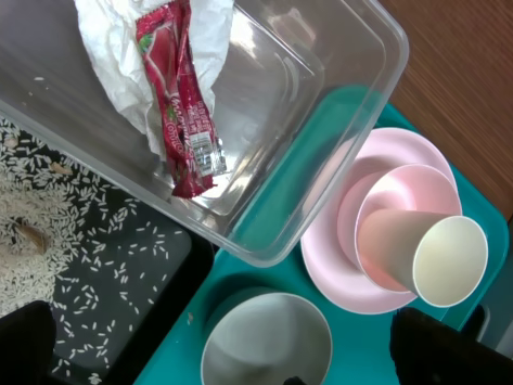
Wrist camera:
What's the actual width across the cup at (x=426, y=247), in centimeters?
approx. 6.5 centimetres
